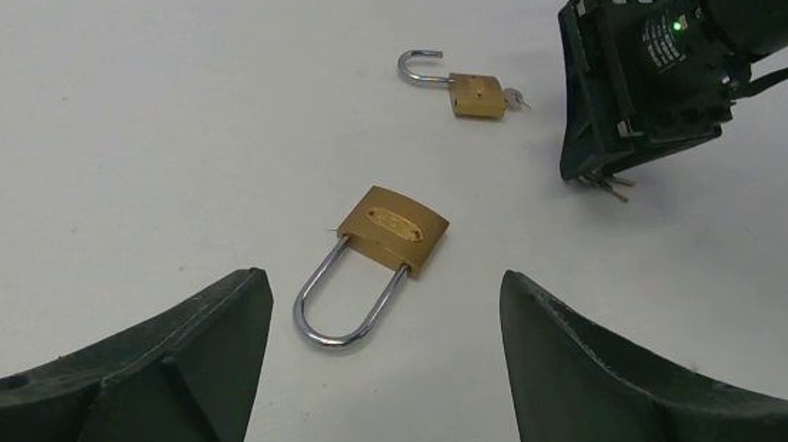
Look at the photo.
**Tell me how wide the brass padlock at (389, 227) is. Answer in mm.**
45mm.

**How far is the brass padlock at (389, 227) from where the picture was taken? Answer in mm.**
342mm.

